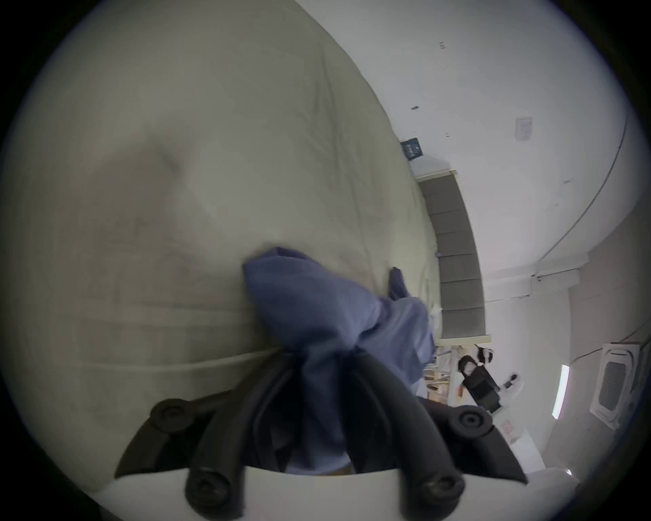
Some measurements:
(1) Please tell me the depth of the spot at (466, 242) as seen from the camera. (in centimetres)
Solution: 96.4 centimetres
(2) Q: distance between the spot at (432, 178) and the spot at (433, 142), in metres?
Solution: 0.287 metres
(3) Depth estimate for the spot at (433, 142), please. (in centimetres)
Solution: 99.3 centimetres
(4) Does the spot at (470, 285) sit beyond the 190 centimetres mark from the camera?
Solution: no
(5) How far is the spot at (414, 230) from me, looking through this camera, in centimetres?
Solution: 60.2 centimetres
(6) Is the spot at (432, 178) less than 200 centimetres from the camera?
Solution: yes
